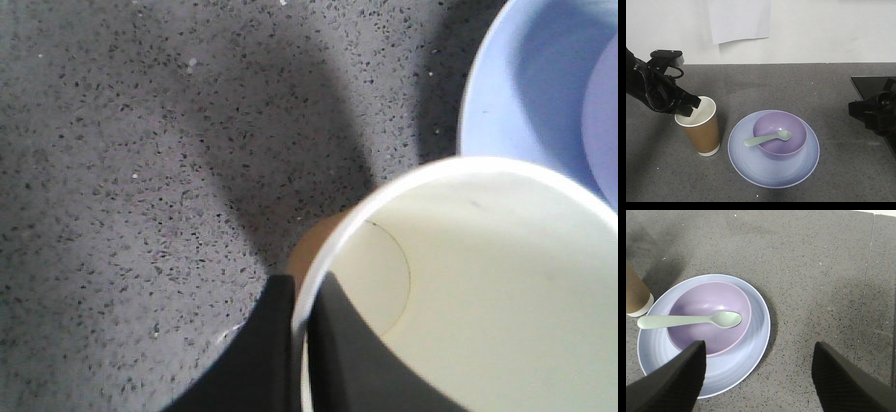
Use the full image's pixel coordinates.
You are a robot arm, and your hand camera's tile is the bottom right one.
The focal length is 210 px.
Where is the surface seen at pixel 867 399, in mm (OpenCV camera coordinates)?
(34, 30, 66)

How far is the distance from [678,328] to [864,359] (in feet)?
0.991

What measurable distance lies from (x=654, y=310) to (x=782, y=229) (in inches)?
13.47

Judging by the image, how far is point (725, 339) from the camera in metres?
0.354

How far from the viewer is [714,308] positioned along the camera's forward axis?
0.386 meters

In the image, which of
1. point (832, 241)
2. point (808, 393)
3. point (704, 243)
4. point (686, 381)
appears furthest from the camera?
point (704, 243)

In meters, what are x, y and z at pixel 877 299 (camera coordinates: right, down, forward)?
(0.215, -0.010, 0.387)

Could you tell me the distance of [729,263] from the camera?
46.4 cm

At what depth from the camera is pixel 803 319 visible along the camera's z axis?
1.233ft

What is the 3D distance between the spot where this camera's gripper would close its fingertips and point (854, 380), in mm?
55

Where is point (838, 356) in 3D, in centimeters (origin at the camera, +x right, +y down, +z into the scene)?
(3.6, 2.5, 9.8)

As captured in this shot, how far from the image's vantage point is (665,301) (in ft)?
1.308

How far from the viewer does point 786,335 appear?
0.362 metres

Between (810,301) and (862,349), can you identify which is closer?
(862,349)

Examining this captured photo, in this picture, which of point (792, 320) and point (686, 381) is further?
point (792, 320)

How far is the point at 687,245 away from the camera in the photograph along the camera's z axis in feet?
1.673

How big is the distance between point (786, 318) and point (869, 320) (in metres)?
0.143

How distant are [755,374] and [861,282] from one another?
268 mm

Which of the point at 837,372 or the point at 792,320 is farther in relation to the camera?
the point at 792,320

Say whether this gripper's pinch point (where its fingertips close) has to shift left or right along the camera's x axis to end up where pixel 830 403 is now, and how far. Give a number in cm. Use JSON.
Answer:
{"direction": "right", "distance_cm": 3.0}

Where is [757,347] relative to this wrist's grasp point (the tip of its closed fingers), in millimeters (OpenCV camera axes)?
(-5, 39, 220)

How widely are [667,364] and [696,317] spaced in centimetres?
26.1

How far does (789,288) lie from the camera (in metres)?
0.415

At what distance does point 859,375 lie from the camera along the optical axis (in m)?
0.083

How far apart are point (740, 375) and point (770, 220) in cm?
39.5

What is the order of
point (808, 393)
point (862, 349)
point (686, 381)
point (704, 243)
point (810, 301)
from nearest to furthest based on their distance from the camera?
point (686, 381), point (808, 393), point (862, 349), point (810, 301), point (704, 243)

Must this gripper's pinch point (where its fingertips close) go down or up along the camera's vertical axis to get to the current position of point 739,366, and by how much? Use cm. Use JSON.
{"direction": "down", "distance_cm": 6.8}
